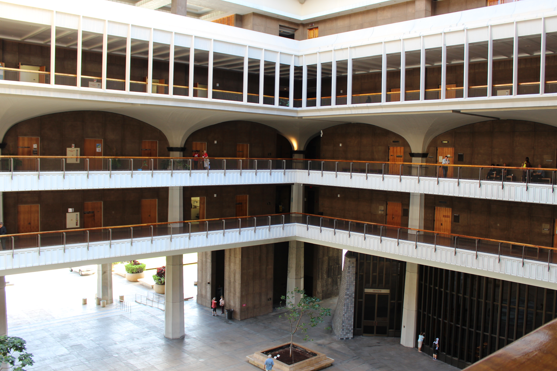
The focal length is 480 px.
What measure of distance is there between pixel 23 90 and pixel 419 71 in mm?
24107

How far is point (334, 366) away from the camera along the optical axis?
2955 centimetres

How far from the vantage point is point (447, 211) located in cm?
3177

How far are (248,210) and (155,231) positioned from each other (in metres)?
12.1

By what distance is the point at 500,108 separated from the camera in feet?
81.3

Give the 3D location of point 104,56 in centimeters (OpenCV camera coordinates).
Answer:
(-898, -669, 2497)

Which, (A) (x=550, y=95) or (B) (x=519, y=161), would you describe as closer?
(A) (x=550, y=95)

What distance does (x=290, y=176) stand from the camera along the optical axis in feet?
113

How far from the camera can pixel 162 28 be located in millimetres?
27433

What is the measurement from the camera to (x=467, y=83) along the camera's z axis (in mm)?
25598

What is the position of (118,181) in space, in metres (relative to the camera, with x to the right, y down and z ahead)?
(-8.87, -0.22, 26.90)

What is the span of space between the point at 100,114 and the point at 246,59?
1005 cm

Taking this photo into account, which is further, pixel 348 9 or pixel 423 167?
pixel 348 9

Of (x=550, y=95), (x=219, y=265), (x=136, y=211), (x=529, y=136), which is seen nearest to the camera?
(x=550, y=95)

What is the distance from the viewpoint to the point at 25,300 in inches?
1624

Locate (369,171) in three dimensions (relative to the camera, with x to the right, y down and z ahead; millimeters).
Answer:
(5821, -887, 30597)

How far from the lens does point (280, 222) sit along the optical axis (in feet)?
109

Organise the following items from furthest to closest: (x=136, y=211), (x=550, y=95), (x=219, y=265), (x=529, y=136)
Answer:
(x=219, y=265)
(x=136, y=211)
(x=529, y=136)
(x=550, y=95)

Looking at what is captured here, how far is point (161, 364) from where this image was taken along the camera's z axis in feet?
95.6

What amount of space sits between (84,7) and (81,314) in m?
24.1

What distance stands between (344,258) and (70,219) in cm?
1841

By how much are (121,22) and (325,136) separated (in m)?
19.2

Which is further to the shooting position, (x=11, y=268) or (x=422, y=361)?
(x=422, y=361)
